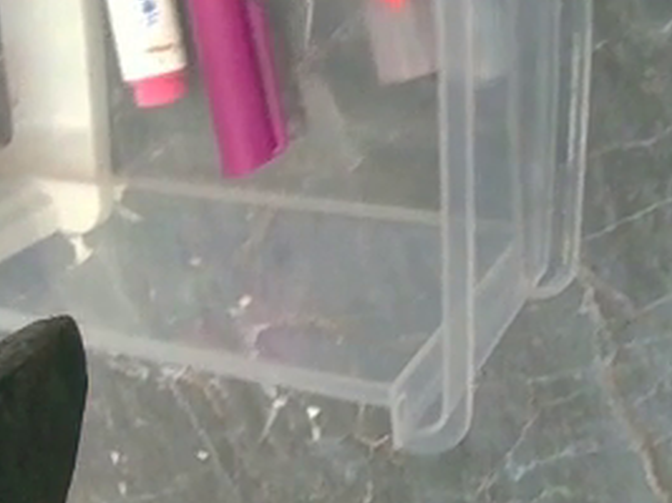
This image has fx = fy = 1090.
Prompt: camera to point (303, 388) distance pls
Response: Seen from the camera, point (303, 388) lies at a depth of 10.6 inches.

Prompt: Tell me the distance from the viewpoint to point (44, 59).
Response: The camera sees point (44, 59) at a depth of 10.6 inches.

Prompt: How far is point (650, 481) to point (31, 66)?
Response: A string stretched from point (650, 481) to point (31, 66) would measure 6.9 inches.

